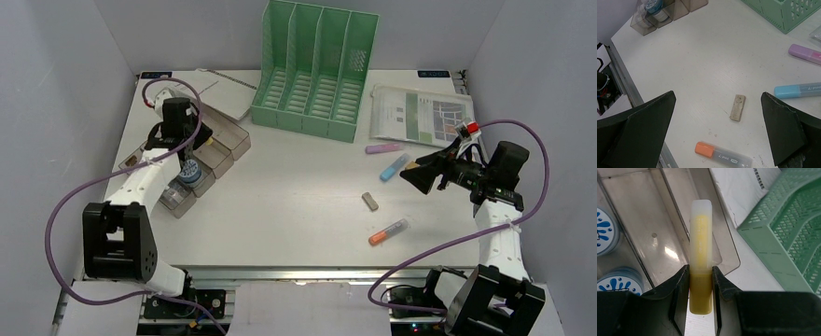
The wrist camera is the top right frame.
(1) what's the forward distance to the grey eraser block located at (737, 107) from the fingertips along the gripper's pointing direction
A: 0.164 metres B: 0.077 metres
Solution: B
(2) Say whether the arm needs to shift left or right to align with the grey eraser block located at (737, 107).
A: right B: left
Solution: A
